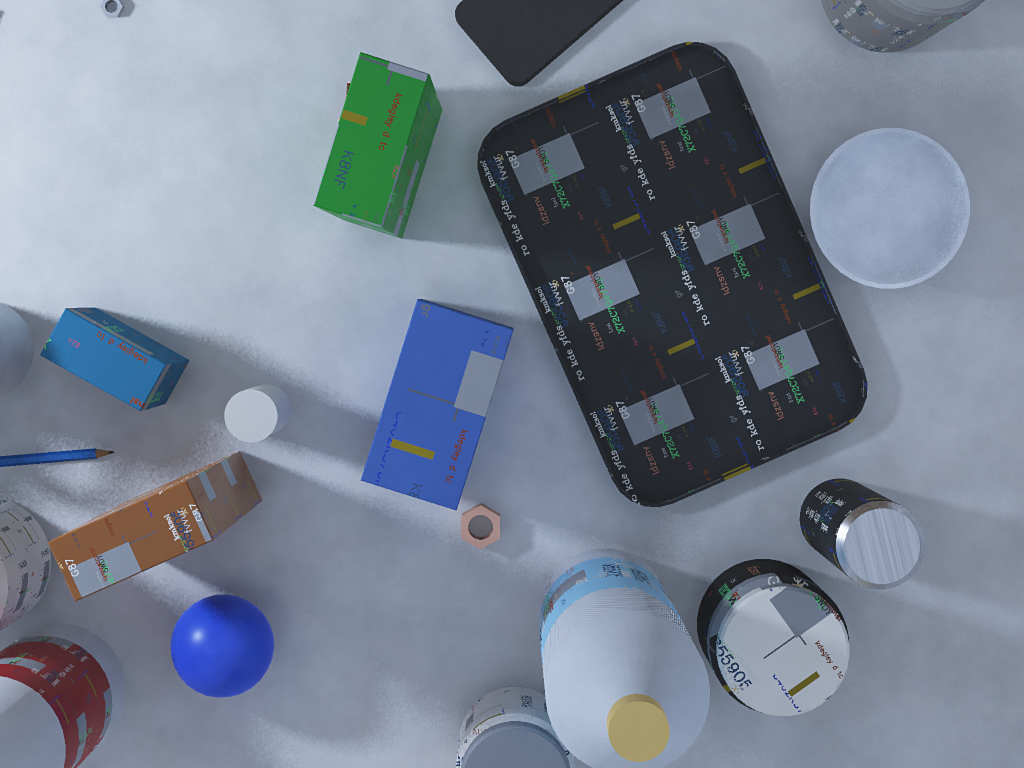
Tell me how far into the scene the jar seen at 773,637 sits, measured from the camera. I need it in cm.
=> ~103.6 cm.
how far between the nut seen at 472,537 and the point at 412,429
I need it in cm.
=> ~10.5 cm.
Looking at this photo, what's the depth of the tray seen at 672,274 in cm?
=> ~111.8 cm.
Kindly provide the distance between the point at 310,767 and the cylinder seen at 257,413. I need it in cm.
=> ~25.4 cm.
